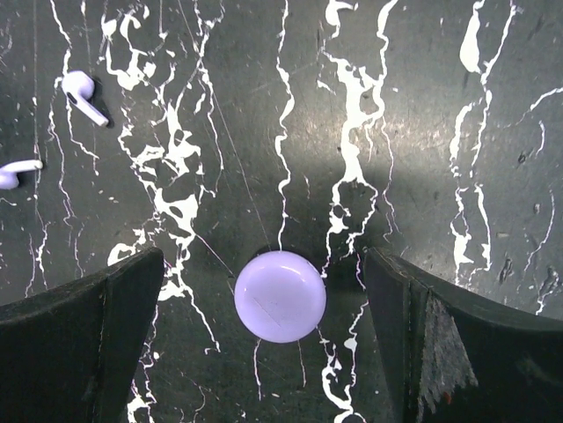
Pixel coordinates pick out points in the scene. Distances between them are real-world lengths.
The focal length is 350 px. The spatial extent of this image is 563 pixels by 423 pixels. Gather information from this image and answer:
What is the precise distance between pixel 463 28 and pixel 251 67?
0.107 meters

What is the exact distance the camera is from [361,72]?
17.7 centimetres

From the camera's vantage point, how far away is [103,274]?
0.107m

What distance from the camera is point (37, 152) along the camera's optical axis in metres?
0.216

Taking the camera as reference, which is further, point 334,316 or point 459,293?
point 334,316

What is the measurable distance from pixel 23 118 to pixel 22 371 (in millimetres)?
208

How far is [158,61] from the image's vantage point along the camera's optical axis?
194mm

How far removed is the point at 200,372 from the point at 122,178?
0.423 feet

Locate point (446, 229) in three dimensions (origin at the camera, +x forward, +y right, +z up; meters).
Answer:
(0.180, 0.086, -0.008)

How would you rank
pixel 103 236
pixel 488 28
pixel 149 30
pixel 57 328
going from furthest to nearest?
pixel 103 236 → pixel 149 30 → pixel 488 28 → pixel 57 328

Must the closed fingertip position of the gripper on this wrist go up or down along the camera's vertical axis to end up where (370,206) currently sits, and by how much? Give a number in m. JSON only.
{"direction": "up", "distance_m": 0.021}

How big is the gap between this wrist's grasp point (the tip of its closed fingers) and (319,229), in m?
0.052

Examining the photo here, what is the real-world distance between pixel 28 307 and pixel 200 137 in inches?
5.29

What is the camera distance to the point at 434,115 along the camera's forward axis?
174mm

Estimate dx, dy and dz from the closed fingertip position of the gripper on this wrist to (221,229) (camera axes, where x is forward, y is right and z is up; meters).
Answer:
(0.052, -0.027, 0.008)

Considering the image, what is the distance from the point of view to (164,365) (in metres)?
0.220

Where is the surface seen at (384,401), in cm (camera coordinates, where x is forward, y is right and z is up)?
(19.8, 5.9, -10.7)

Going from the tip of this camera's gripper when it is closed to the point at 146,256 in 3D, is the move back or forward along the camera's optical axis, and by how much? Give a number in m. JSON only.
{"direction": "back", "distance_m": 0.020}

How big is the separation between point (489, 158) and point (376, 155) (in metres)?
0.056

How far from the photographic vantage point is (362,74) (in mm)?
177

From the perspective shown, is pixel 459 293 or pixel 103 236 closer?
pixel 459 293

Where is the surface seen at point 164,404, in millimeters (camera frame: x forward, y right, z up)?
(224, -77, -124)

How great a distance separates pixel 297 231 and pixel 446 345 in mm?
120

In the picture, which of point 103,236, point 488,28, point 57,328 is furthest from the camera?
point 103,236

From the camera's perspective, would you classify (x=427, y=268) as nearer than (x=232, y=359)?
Yes

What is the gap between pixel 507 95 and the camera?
0.167 meters

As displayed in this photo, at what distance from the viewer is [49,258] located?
224 mm
